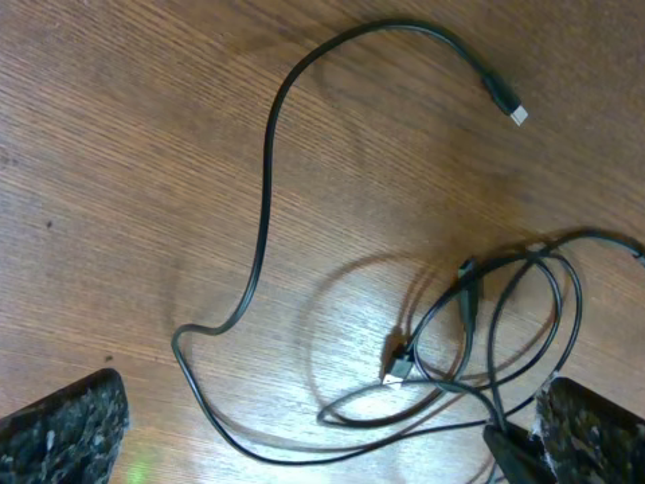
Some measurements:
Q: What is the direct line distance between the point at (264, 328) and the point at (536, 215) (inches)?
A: 6.6 in
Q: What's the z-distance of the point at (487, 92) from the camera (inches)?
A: 8.2 in
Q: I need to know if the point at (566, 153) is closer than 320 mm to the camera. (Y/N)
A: Y
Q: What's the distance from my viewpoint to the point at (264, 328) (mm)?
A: 248 mm
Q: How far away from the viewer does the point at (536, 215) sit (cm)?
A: 24.5 cm
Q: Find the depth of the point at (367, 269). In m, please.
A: 0.242 m
